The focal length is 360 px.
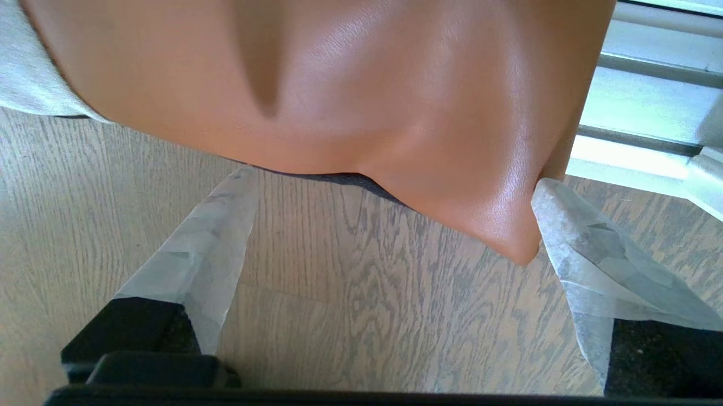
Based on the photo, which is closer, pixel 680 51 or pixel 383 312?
pixel 680 51

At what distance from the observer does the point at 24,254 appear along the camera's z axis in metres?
0.429

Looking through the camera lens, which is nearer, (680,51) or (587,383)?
(680,51)

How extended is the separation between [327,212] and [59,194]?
289mm

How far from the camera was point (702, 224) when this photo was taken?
1.030ft

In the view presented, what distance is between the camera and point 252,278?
1.290 ft

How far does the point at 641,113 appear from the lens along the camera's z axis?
21.6 cm

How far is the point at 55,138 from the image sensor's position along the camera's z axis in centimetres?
34.8

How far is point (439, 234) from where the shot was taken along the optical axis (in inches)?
13.42

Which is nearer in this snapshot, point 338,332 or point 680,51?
point 680,51

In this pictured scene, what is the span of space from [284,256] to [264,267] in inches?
1.13

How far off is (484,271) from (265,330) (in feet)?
0.842

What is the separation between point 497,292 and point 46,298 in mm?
548

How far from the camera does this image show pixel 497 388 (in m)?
0.427

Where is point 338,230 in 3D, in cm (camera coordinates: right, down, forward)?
(-2.4, 2.6, 35.0)

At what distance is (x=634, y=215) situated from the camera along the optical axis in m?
0.316

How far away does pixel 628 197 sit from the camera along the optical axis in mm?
309

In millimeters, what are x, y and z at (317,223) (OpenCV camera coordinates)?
(-44, 19, 349)

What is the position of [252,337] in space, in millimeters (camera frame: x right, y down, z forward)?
(-133, 161, 434)

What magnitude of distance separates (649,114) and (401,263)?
22.6 cm

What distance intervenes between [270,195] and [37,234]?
0.974 ft
